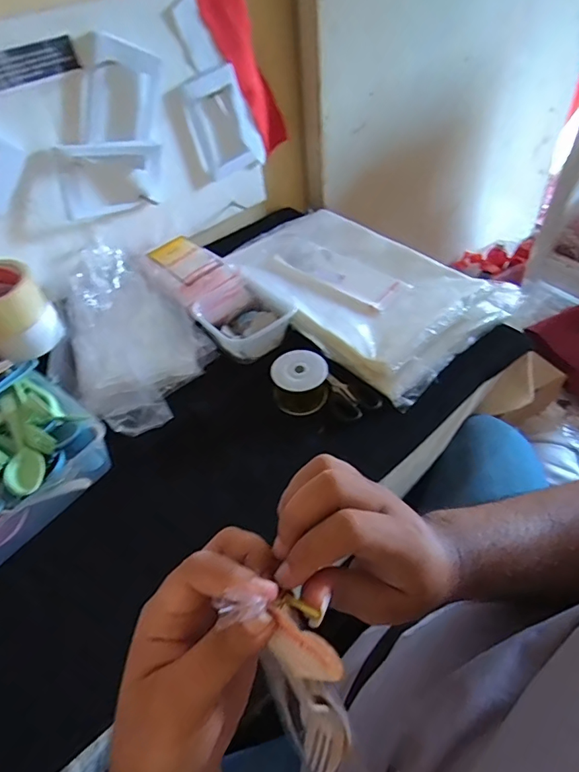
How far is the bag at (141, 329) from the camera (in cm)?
63.5
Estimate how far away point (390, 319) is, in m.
0.708
